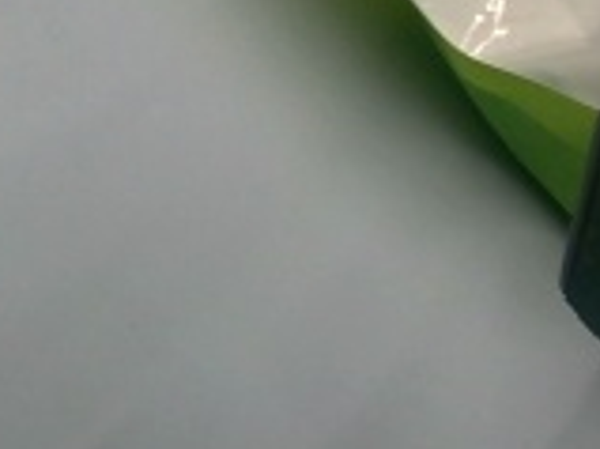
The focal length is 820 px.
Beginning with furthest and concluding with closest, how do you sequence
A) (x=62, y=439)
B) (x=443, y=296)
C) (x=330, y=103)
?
(x=330, y=103) > (x=443, y=296) > (x=62, y=439)

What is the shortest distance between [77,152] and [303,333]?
6.1cm

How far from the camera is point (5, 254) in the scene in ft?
0.498

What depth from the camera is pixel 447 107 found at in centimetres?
20.6

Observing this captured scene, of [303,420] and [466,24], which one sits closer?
[303,420]

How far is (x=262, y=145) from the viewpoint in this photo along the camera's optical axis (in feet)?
0.606

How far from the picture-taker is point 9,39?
0.617 feet

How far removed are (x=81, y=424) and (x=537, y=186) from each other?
115 mm

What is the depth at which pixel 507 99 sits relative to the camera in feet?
0.572

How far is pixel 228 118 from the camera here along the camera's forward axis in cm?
18.7

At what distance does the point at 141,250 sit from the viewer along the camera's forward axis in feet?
0.524

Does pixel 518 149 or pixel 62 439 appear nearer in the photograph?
pixel 62 439

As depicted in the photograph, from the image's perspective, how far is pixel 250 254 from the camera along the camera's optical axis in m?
0.166

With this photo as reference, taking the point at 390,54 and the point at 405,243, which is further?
the point at 390,54

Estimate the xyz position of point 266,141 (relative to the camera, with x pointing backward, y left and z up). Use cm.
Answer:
(-18.6, 0.8, 1.9)

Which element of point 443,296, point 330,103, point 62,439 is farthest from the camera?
point 330,103

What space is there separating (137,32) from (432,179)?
0.079 meters

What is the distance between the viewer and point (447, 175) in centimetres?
19.1

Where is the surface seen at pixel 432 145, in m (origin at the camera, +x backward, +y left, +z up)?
(-0.196, -0.029, 0.019)

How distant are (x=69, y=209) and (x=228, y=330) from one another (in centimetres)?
4.1

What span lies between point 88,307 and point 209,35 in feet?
0.279

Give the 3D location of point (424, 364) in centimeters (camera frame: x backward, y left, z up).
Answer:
(-16.0, -2.2, -2.5)
